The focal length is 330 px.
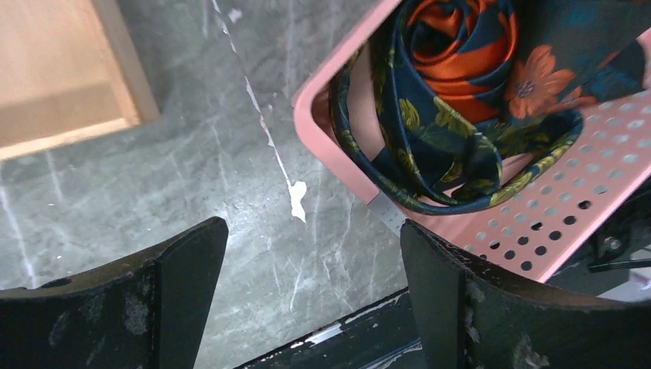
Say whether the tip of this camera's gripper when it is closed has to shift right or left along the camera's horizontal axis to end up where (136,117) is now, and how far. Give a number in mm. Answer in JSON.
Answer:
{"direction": "left", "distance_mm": 90}

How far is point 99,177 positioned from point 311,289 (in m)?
0.178

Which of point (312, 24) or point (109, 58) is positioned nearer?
point (109, 58)

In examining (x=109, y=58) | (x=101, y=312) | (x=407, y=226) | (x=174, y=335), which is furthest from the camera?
(x=109, y=58)

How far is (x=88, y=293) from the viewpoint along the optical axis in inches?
2.63

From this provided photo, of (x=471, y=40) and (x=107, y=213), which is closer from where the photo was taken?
(x=471, y=40)

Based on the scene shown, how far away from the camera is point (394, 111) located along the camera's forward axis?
0.690 ft

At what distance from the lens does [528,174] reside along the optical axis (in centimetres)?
21.7

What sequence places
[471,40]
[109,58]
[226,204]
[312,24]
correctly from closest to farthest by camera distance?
[109,58]
[471,40]
[312,24]
[226,204]

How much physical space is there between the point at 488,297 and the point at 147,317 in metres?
0.082

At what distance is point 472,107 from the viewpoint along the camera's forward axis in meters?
0.210

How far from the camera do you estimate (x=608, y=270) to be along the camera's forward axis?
35.3 centimetres

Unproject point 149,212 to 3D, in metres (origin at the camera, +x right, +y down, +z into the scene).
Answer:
(-0.123, 0.018, 0.231)

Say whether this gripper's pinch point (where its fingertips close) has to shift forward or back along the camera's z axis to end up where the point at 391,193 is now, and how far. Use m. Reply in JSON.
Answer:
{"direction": "forward", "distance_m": 0.053}

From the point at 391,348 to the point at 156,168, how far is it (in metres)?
0.263

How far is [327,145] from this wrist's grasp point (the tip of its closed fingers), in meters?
0.040

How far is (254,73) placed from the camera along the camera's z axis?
0.221m

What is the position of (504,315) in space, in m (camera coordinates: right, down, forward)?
(0.034, 0.025, 0.063)

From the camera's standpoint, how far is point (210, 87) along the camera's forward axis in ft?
0.712

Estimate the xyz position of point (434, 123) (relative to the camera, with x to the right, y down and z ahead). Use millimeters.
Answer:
(71, -41, 215)

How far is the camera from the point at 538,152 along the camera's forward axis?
0.926 feet

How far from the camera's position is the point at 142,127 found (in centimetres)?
21.4

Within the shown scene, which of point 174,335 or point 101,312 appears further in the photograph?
point 174,335

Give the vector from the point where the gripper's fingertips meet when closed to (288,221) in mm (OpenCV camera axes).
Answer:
(-22, 9, 109)

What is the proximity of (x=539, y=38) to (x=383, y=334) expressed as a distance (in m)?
0.266

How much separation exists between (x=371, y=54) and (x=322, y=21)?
1.56 inches

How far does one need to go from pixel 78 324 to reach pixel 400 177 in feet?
0.681
